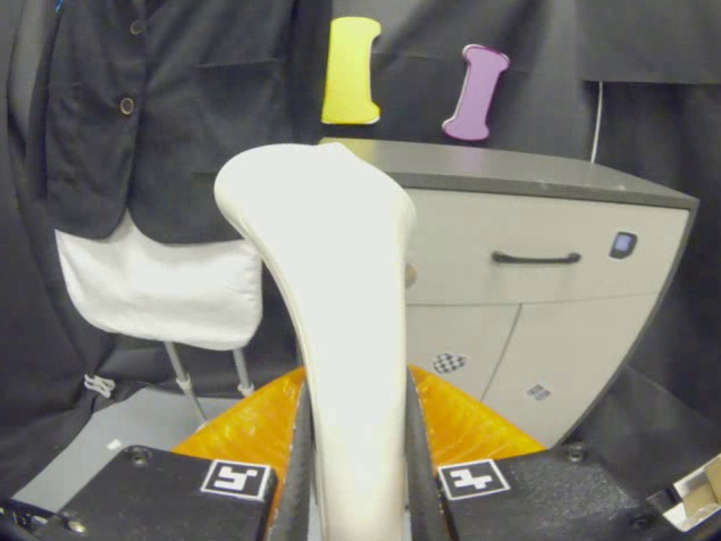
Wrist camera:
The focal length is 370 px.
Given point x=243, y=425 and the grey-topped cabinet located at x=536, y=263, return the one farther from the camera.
The grey-topped cabinet located at x=536, y=263.

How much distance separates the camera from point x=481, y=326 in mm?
429mm.

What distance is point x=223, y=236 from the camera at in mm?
418mm.

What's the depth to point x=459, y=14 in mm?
695mm.

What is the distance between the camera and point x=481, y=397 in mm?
505mm.

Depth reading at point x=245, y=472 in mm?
69mm.

